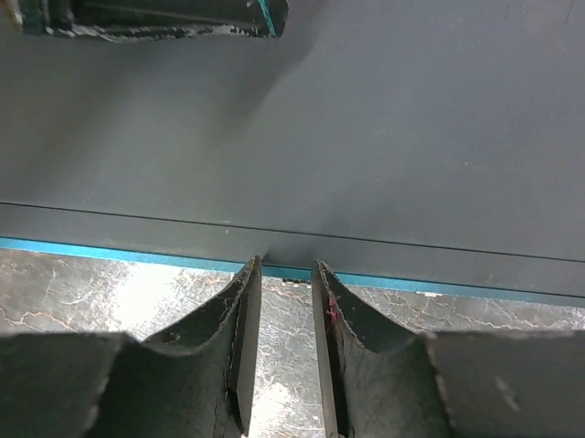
In camera coordinates, the surface at (37, 151) has a depth of 162 mm.
The surface at (249, 110) is at a depth of 161 mm.
The distance between the lens and the surface at (559, 124) is 158 mm.
The surface at (423, 23) appears at a camera distance of 159 mm.
